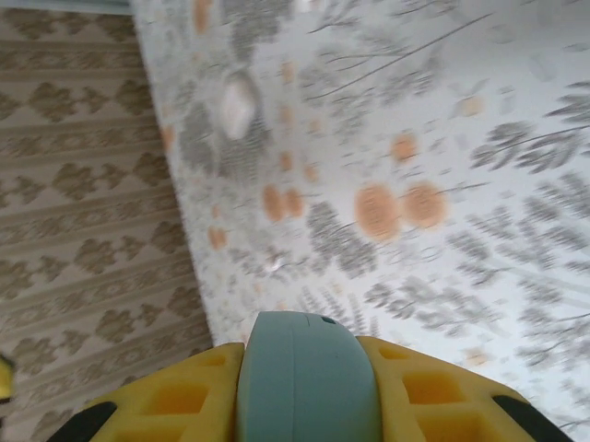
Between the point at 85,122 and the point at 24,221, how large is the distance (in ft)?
0.67

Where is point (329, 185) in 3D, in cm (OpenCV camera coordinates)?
(2.6, -2.9, 29.5)

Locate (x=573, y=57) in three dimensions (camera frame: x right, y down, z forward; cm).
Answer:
(11.2, -6.6, 14.5)

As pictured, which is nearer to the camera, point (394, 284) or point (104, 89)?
point (394, 284)

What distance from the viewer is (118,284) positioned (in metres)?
0.69

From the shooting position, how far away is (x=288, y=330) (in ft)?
0.28

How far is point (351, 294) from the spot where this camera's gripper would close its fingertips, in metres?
0.22

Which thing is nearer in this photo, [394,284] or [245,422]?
[245,422]

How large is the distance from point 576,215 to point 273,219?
27.4cm

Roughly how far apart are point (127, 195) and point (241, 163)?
1.269 feet

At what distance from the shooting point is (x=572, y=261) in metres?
0.16

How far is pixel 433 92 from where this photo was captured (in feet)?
0.65

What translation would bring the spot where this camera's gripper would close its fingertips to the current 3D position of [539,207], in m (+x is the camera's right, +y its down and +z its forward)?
(0.113, -0.042, 0.075)

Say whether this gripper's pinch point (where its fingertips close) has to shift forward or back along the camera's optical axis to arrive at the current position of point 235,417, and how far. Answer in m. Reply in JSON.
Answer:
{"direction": "back", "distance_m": 0.023}

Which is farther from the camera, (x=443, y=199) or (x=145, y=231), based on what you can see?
(x=145, y=231)

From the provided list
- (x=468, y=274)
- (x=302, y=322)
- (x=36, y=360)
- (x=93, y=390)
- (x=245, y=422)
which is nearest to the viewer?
(x=245, y=422)

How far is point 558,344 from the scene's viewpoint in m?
0.18

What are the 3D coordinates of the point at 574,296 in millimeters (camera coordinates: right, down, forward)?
(129, 36, 166)

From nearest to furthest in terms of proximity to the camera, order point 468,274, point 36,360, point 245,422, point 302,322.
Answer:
1. point 245,422
2. point 302,322
3. point 468,274
4. point 36,360

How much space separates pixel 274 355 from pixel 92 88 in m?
0.75

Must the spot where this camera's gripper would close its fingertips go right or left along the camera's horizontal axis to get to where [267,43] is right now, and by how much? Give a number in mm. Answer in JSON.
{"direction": "left", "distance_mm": 28}

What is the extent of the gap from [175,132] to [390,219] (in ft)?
1.49

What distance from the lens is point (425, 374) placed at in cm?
7.2

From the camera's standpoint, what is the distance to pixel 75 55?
0.65 meters

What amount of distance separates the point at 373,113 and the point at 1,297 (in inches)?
26.94

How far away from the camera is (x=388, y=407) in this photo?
0.07 meters

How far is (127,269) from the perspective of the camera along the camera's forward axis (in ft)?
2.30
